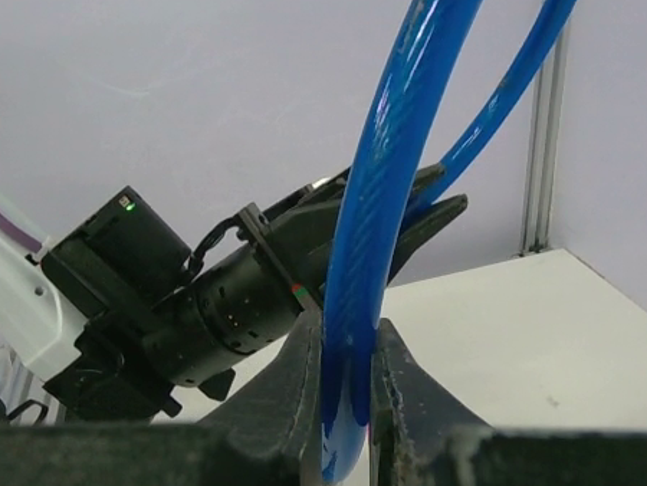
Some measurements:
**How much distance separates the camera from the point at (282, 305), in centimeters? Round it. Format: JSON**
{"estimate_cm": 29}

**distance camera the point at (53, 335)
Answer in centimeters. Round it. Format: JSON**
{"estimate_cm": 33}

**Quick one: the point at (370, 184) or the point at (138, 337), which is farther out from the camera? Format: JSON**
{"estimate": "point at (138, 337)"}

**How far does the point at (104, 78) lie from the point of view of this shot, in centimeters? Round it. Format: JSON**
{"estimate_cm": 67}

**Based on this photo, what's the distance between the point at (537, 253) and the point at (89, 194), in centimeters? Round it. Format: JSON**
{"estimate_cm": 68}

